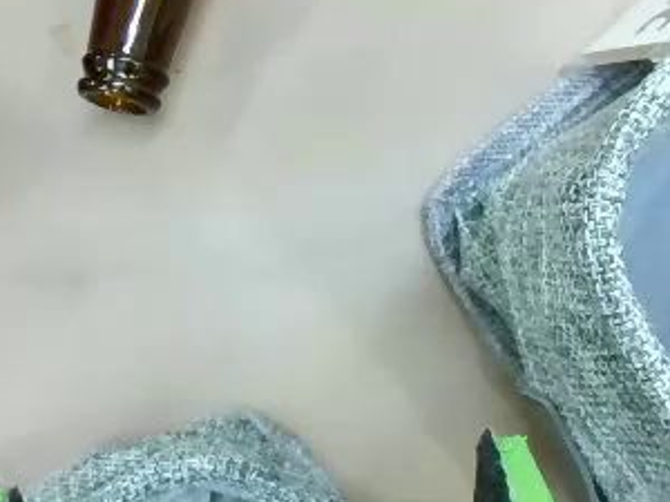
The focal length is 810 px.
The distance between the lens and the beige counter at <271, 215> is 25.6 cm.
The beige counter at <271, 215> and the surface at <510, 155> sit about 7.8 cm from each other.
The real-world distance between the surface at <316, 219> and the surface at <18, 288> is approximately 10.1 cm.
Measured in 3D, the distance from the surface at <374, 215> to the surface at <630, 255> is 8.3 cm.
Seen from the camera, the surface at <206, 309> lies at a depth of 25.2 cm.
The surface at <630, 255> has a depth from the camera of 24.6 cm.
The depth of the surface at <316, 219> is 25.5 cm.
